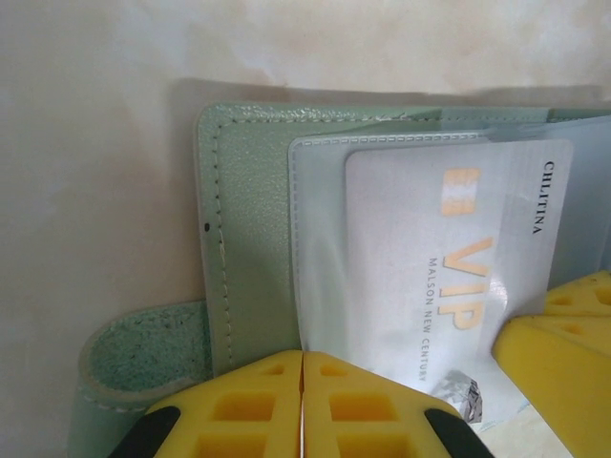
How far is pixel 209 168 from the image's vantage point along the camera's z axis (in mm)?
72

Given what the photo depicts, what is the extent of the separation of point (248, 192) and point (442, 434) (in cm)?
5.4

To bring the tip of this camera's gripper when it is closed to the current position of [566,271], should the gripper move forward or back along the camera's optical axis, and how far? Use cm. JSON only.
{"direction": "forward", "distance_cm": 3.4}

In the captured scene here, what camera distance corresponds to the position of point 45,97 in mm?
62

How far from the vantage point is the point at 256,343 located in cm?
8.5

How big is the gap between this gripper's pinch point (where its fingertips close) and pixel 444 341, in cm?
4.2

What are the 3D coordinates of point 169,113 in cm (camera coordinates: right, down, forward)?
(-2.4, -2.3, 7.1)

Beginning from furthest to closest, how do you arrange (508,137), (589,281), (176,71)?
(589,281) → (508,137) → (176,71)

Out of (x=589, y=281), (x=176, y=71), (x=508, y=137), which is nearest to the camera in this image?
(x=176, y=71)

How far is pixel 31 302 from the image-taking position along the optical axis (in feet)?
0.23

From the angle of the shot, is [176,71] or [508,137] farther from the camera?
[508,137]

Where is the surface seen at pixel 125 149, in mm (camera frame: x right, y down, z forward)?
(-32, -15, 69)

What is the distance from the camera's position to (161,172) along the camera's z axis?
7.3 centimetres

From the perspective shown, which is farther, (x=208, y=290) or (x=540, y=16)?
(x=540, y=16)

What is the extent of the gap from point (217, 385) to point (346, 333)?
0.04 meters

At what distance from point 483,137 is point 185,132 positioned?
7.1cm

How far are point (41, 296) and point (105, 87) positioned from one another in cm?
4.0

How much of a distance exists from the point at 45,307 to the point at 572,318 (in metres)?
0.12

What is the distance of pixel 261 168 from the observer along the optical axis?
7.5 centimetres

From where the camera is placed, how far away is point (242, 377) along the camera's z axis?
7.5cm

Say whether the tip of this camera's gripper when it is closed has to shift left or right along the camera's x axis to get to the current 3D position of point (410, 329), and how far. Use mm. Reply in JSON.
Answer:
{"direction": "right", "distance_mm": 29}

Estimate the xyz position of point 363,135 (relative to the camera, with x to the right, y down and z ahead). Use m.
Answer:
(0.014, -0.021, 0.081)

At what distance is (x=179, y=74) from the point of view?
7.0cm

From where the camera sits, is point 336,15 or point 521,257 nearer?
point 336,15

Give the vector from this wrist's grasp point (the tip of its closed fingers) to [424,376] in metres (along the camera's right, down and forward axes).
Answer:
(0.035, 0.007, 0.013)

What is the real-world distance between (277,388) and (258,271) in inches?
0.94

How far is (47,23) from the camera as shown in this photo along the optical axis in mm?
60
